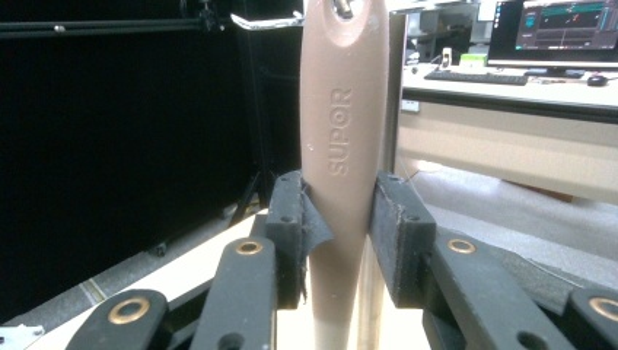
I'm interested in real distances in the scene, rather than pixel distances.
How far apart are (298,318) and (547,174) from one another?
4.343 feet

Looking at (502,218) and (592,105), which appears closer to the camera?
(592,105)

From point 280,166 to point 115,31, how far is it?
92.6cm

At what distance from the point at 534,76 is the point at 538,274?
0.871 m

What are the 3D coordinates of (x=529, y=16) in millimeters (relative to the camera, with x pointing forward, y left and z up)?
(1390, -979, 699)

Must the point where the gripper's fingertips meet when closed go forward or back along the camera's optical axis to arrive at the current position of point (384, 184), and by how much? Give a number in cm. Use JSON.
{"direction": "back", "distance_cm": 1.9}

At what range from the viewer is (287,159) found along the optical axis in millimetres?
1704

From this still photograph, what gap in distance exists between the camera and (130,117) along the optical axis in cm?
123.7

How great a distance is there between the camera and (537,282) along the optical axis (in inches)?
50.07

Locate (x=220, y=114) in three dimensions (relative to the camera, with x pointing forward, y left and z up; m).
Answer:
(1.521, 0.421, 0.289)

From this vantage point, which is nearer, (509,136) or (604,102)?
(604,102)

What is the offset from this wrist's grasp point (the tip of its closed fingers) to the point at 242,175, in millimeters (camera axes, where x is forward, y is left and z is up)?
(1617, 367, 1)

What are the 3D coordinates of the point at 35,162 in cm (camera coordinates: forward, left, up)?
(106.5, 92.4, 4.1)

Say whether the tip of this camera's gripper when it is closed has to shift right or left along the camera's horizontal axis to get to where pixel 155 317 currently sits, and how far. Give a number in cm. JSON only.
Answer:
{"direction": "left", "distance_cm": 3.5}

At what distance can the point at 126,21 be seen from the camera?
1.124 metres

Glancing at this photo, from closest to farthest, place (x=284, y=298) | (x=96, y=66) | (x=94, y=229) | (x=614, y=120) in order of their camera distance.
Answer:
(x=284, y=298), (x=614, y=120), (x=96, y=66), (x=94, y=229)

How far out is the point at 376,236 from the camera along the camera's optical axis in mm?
94

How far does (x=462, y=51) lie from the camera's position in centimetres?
175.3

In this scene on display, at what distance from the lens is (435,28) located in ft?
14.005

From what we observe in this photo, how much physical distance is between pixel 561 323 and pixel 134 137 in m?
1.435

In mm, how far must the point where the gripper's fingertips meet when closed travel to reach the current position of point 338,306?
43

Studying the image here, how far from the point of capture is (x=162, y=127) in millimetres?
1339

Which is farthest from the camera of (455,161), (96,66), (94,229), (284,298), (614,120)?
(455,161)

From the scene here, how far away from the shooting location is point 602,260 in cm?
136.3

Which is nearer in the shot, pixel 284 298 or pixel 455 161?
pixel 284 298

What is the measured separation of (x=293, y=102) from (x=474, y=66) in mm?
951
